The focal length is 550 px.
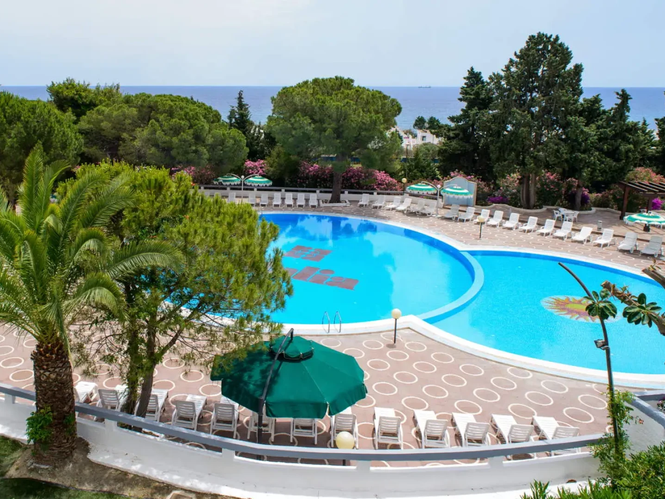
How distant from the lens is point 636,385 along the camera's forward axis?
11532mm

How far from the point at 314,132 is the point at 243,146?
178 inches

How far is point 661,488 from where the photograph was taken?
20.8 ft

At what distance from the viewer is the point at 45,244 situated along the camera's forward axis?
734cm

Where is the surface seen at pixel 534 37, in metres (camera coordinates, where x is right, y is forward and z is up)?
(9.78, 27.67, 10.31)

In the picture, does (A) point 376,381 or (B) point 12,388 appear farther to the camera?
(A) point 376,381

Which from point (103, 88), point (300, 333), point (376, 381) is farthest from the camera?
point (103, 88)

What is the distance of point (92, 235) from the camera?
7.11 metres

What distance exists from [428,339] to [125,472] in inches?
309

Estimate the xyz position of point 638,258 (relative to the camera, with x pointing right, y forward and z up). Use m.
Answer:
(11.25, 21.29, -0.35)

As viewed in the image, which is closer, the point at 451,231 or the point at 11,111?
the point at 11,111

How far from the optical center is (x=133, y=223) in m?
8.20

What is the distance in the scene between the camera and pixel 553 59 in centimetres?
2686

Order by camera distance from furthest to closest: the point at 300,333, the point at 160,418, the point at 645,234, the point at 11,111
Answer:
the point at 645,234 → the point at 11,111 → the point at 300,333 → the point at 160,418

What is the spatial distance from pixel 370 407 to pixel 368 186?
2303 cm

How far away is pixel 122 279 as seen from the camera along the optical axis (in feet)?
25.9

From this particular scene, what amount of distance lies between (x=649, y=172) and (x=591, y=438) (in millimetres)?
26355

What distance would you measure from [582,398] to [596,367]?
9.07 feet

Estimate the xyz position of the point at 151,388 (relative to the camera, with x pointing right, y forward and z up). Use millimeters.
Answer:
(-3134, 9317, -2414)

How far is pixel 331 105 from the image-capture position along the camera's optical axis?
89.2ft

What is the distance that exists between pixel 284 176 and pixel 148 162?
8.12 m

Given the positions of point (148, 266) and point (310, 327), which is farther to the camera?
point (310, 327)

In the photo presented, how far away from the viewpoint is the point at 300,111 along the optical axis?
28.5 metres
